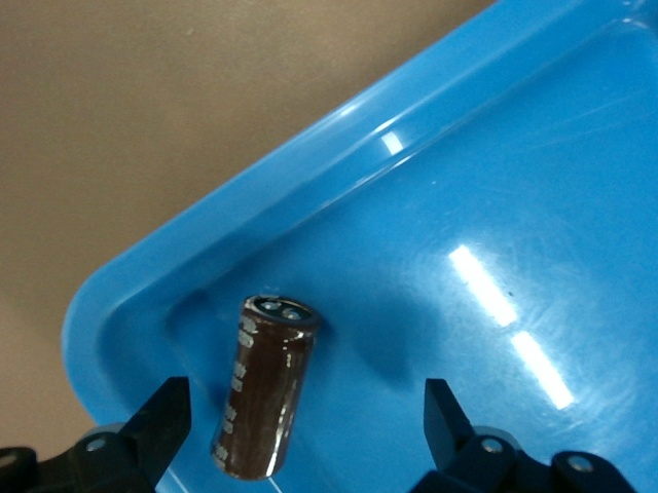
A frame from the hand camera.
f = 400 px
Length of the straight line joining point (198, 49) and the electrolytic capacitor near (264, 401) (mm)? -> approx 130 mm
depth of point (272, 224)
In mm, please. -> I'd say 142 mm.
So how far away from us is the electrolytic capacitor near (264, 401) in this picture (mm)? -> Roughly 135 mm.
